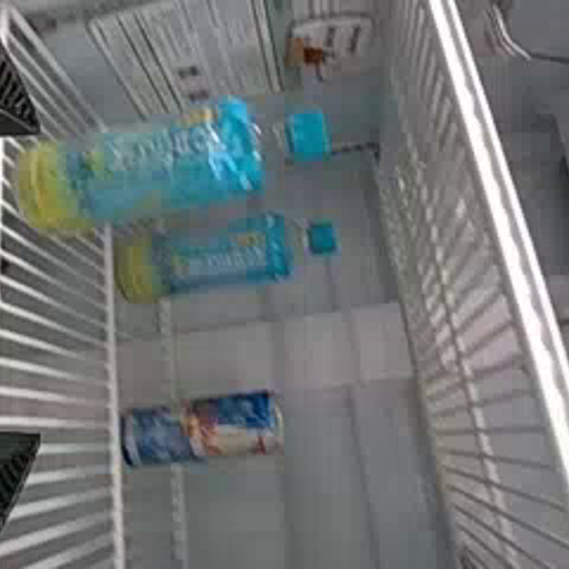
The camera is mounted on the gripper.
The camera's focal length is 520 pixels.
Query: Could you tell me how long the can at column 231, row 425 is in the real world? No need to be exact.
Result: 134 millimetres
Query: Measure the width of the can at column 231, row 425 from the image. No need to be exact.
Result: 49 millimetres
Query: Give the depth of the can at column 231, row 425 relative to the camera. No need to be exact.
Result: 411 millimetres
